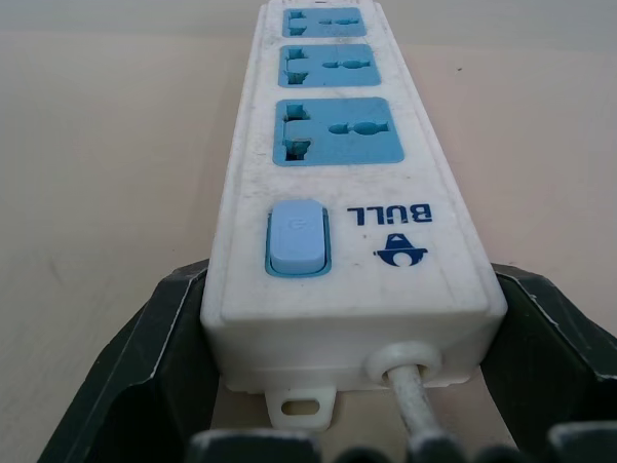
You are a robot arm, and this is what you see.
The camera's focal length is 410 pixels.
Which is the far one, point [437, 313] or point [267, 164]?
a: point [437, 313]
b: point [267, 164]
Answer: b: point [267, 164]
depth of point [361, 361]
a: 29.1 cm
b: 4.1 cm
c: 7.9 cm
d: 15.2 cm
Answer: c: 7.9 cm
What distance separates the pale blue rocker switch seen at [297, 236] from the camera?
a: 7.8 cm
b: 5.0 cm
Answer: a: 7.8 cm
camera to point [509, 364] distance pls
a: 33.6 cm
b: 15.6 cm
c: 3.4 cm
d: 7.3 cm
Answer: d: 7.3 cm
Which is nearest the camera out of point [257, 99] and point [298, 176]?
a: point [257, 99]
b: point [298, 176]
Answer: b: point [298, 176]
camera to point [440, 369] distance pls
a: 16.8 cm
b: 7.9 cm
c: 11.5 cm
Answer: b: 7.9 cm
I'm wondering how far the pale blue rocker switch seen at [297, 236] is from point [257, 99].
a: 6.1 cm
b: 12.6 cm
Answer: a: 6.1 cm
